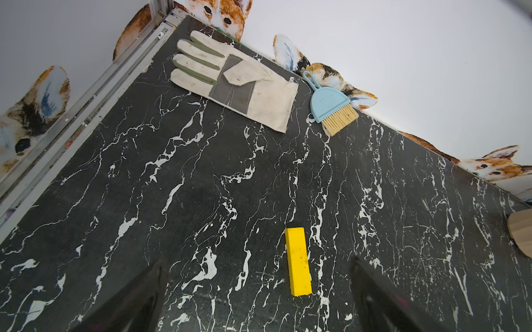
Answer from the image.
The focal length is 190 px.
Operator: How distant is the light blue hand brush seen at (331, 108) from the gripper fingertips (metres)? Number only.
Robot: 0.407
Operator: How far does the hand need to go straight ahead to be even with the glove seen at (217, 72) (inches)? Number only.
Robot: 13.6
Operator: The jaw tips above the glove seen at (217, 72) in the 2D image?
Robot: no
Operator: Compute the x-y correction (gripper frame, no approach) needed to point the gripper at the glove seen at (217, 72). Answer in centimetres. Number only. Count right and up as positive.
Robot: -8.6, 7.0
